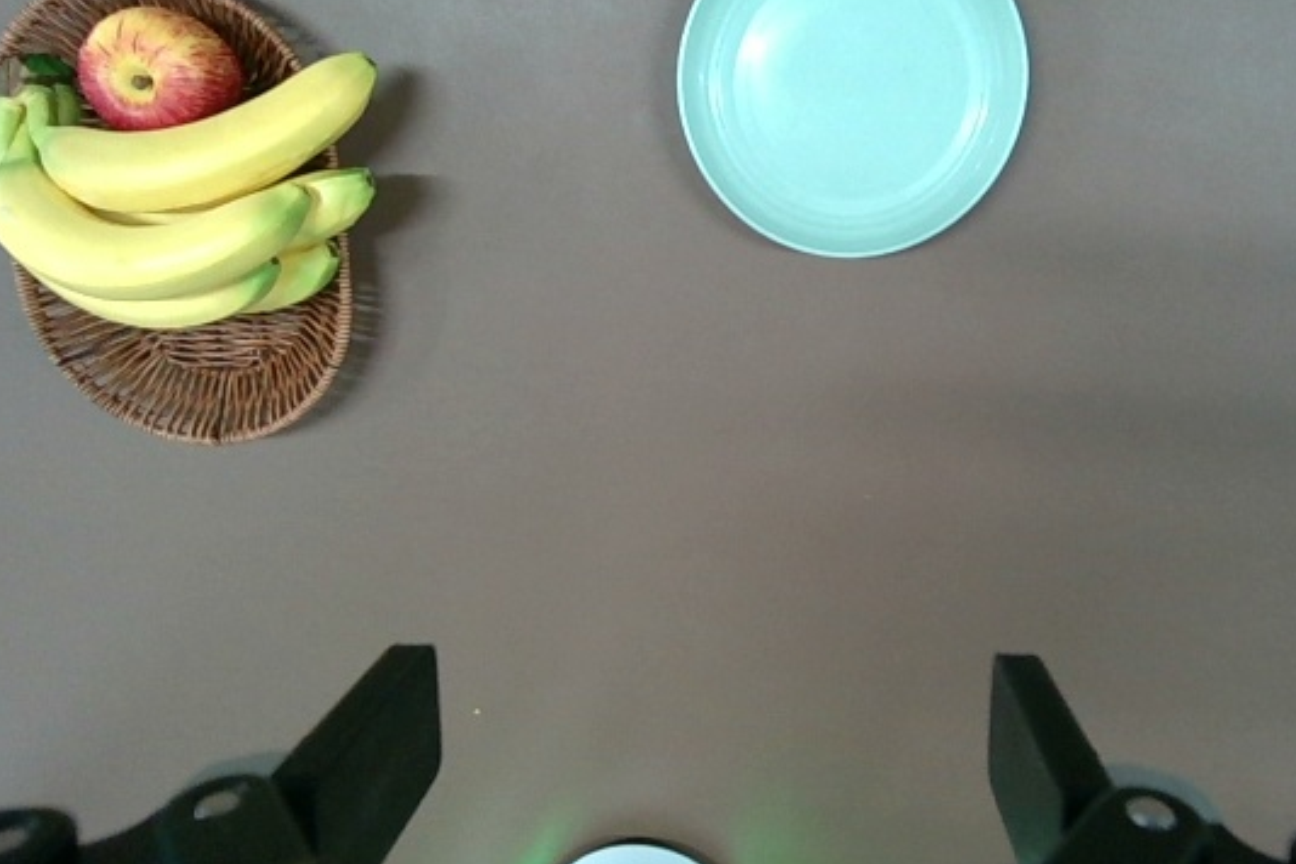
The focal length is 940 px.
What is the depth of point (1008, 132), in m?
0.539
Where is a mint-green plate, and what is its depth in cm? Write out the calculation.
Location: (850, 74)
Endpoints: (678, 77), (1030, 77)
Size in the image = 1030 - 678 = 352 px
Real size ≈ 19.9 cm
Depth = focal length · real size / size in the image = 940 · 19.9 / 352 = 53.1 cm
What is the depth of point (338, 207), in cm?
51.7
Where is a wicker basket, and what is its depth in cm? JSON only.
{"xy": [197, 389], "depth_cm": 59.6}
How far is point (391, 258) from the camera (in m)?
0.590
